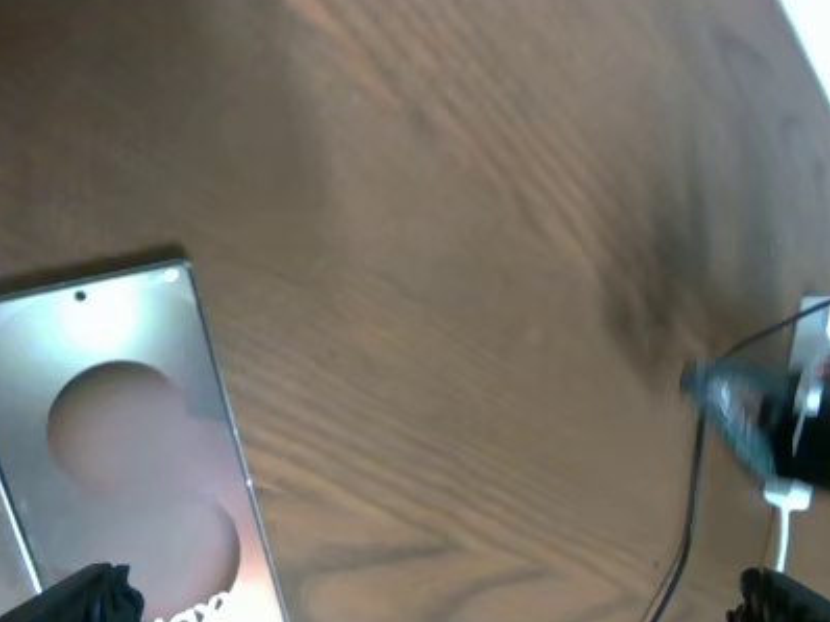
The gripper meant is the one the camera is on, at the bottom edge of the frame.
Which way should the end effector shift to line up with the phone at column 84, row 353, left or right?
left
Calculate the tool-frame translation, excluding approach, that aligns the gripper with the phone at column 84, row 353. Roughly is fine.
left by 5 inches, down by 1 inch
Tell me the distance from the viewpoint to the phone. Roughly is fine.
9 inches
